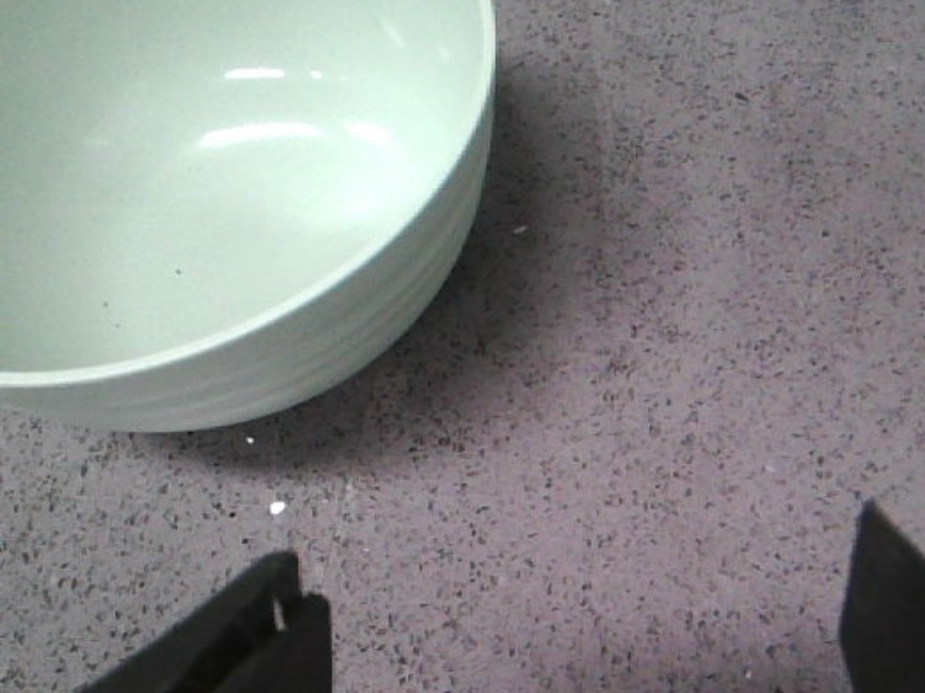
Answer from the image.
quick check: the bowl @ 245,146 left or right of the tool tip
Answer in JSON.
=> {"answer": "left"}
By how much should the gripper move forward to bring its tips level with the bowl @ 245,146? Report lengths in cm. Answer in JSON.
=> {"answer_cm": 24.5}
